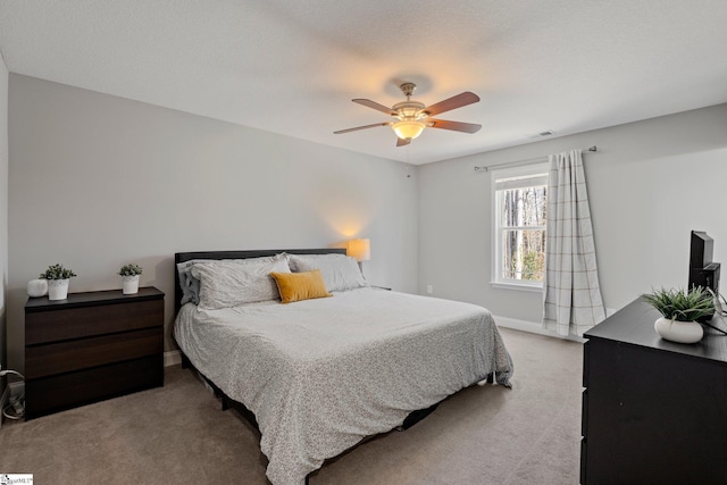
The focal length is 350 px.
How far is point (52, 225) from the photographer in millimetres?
2705

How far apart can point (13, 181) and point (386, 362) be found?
3003 mm

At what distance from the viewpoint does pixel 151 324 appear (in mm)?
2736

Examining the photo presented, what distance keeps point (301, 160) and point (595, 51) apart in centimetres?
299

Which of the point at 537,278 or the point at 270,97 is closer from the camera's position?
the point at 270,97

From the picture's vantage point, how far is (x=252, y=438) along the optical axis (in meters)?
2.08

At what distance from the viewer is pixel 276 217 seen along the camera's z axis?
3.99m

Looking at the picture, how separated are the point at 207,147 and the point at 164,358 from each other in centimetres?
203

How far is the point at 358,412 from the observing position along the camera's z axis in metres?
1.83

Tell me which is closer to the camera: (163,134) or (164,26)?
(164,26)

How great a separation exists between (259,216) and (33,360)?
216 cm

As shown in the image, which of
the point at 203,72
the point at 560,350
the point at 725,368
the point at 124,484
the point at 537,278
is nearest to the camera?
the point at 725,368

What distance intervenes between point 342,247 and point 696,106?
3856 mm

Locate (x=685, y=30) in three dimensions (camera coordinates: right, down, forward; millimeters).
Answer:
(1842, -1215, 1984)

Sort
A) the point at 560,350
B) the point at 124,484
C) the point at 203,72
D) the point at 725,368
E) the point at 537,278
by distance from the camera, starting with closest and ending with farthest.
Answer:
the point at 725,368 < the point at 124,484 < the point at 203,72 < the point at 560,350 < the point at 537,278

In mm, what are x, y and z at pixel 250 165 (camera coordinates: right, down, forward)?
(-1229, -840, 3771)

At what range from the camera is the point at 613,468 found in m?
1.32

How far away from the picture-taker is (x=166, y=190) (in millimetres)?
3232

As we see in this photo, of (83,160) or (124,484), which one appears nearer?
(124,484)

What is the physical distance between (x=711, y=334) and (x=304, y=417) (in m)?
1.75

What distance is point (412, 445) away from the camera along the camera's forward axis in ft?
6.68

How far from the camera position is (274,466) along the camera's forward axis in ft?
5.11

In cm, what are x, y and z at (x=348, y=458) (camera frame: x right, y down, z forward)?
(-8, 119, 191)
